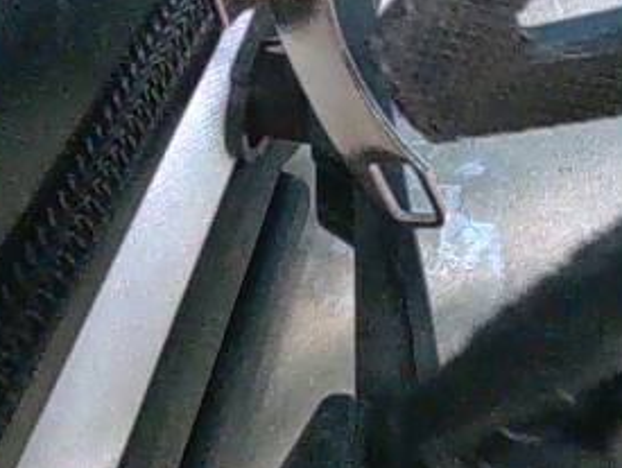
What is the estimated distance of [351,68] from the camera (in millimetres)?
102

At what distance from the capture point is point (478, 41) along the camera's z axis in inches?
3.49

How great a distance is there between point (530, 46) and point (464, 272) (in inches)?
3.98

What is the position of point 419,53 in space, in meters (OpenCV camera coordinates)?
(0.011, -0.019, 0.090)

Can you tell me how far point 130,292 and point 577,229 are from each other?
114 mm

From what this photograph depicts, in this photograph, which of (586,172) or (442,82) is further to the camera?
(586,172)

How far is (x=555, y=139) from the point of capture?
7.97 inches

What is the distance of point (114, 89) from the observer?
0.287ft

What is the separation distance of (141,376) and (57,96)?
2.02 inches

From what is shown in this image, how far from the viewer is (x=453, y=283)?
0.19m

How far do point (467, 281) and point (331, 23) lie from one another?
0.10m

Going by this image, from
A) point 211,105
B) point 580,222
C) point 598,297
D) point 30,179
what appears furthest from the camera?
point 580,222

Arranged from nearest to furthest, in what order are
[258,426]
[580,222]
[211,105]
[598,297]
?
[598,297]
[211,105]
[258,426]
[580,222]

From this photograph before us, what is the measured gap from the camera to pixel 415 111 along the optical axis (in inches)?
3.76

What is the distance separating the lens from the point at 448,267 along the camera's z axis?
18.8 centimetres

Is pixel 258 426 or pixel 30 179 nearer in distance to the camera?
pixel 30 179

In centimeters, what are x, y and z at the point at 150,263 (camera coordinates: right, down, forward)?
(-1.9, 0.3, 11.2)

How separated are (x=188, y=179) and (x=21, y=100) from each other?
43 mm

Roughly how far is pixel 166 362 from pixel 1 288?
0.05 m

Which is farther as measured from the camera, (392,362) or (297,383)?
(297,383)

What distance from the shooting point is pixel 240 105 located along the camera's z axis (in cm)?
12.6

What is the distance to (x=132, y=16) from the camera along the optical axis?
0.286 ft

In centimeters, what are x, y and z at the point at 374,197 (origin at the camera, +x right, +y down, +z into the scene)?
(0.8, -0.5, 10.9)
